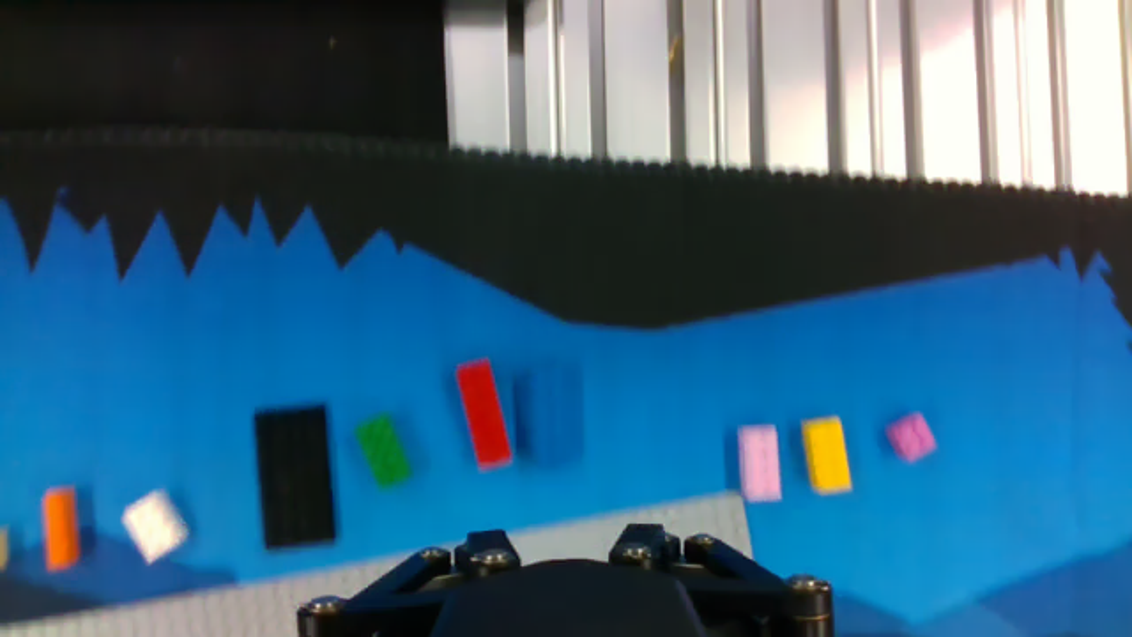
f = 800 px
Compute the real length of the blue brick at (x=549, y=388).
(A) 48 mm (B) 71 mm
(A) 48 mm

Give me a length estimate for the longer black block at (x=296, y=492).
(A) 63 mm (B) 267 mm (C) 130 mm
(A) 63 mm

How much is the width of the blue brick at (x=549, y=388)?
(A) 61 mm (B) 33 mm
(B) 33 mm

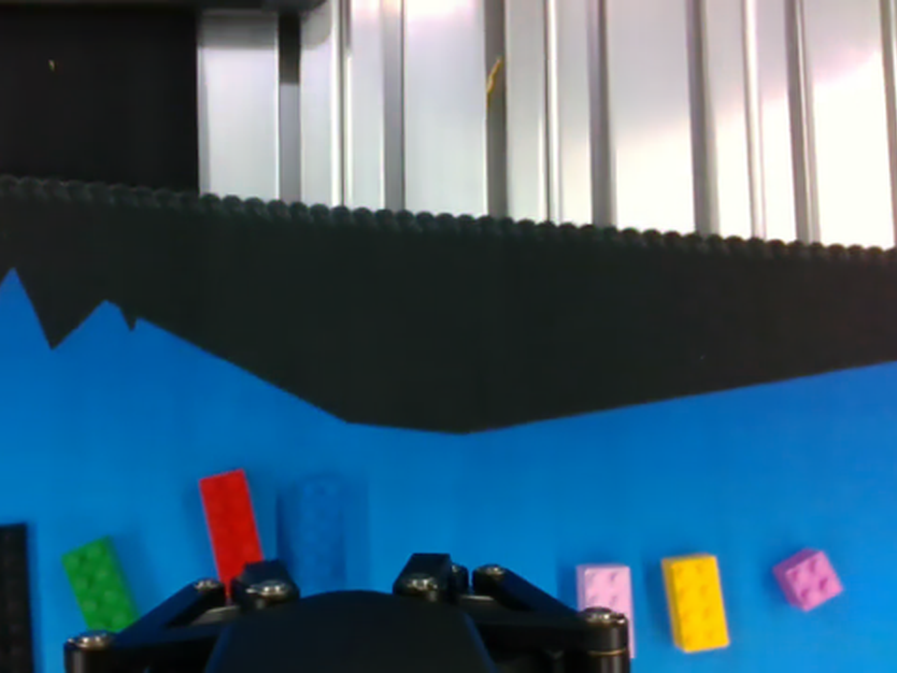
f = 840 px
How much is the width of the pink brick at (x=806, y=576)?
20 mm

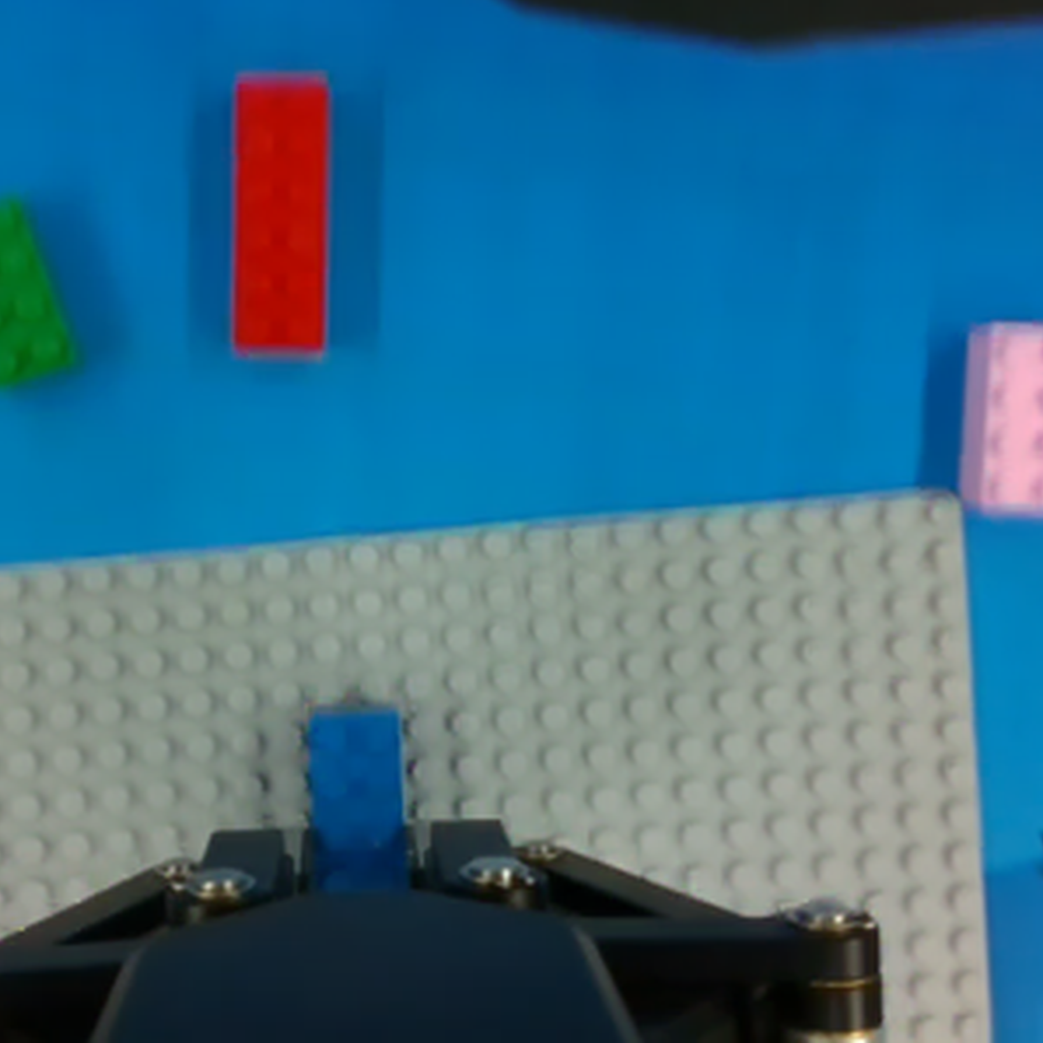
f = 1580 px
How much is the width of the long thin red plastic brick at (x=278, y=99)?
16 mm

